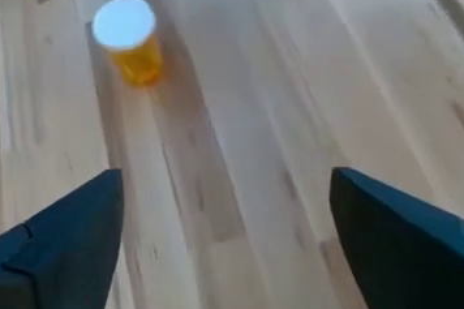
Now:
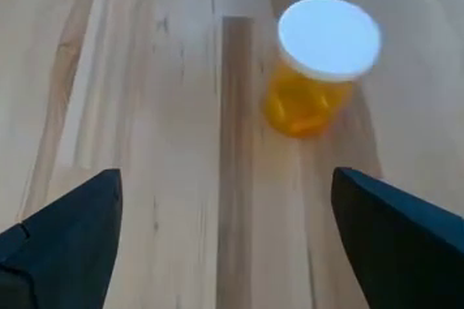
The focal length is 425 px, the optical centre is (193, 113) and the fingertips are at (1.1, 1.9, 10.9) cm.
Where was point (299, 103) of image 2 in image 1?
[140, 63]
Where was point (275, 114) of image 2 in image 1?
[127, 76]
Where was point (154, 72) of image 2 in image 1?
[48, 75]
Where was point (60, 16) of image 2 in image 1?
out of view
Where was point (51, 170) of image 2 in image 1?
out of view
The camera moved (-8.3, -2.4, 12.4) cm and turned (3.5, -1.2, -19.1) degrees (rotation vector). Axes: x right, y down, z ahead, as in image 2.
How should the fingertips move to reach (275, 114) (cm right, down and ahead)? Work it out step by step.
In image 1: (127, 76)
Lens distortion: small
Corrected for the turn = (127, 76) rotated by (-3.5, 1.2, 19.1) degrees = (148, 84)
Shift in x = 148 − 275 = -127 px
Pixels from centre = 148 − 193 = -45 px
Depth = (focal length × move right − pixels from centre × move ahead) / shift = (425 × (-8.3) − (-45) × 12.4) / (-127) = (-3527.5 − (-558)) / (-127) = -2969.5 / (-127) = 23.4 cm
Right of the camera = (x − centre x) × depth / focal length = (275 − 193) × 23.4 / 425 = 4.5 cm
Down from the camera = (y − centre y) × depth / focal length = (114 − 113) × 23.4 / 425 = 0.1 cm
From the fingertips = (right, down, depth) − fingertips = (4.5, 0.1, 23.4) − (1.1, 1.9, 10.9) = (3.4, -1.8, 12.5) cm
Is that point where the fingertips would close? no
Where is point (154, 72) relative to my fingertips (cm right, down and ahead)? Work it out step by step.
In image 1: (48, 75)
Lens distortion: small
Corrected for the turn = (48, 75) rotated by (-3.5, 1.2, 19.1) degrees = (74, 58)
Shift in x = 74 − 154 = -80 px
Pixels from centre = 74 − 193 = -119 px
Depth = (focal length × move right − pixels from centre × move ahead) / shift = (425 × (-8.3) − (-119) × 12.4) / (-80) = (-3527.5 − (-1475.6)) / (-80) = -2051.9 / (-80) = 25.6 cm
Right of the camera = (x − centre x) × depth / focal length = (154 − 193) × 25.6 / 425 = -2.3 cm
Down from the camera = (y − centre y) × depth / focal length = (72 − 113) × 25.6 / 425 = -2.5 cm
From the fingertips = (right, down, depth) − fingertips = (-2.3, -2.5, 25.6) − (1.1, 1.9, 10.9) = (-3.4, -4.4, 14.7) cm
Is that point where the fingertips would close? no
